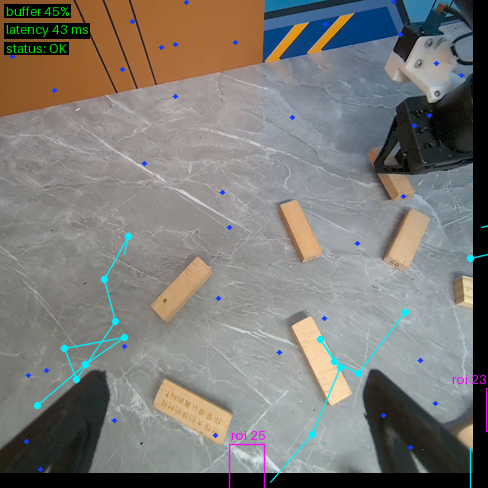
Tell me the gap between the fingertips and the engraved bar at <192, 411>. approximately 7.8 inches
